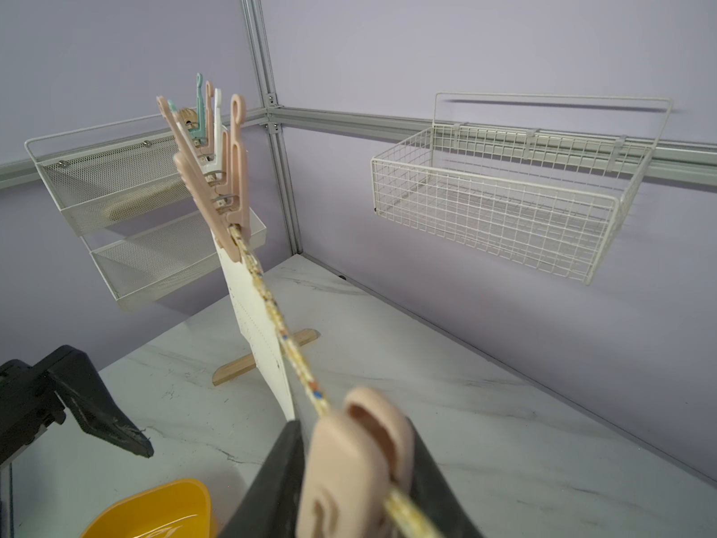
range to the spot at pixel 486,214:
503 mm
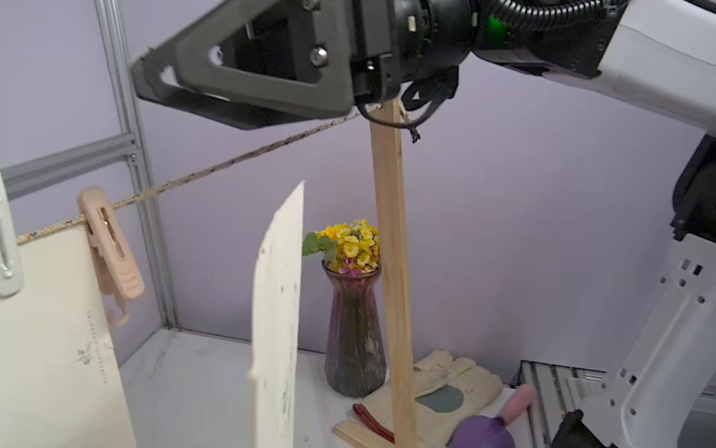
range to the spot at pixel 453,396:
724 mm
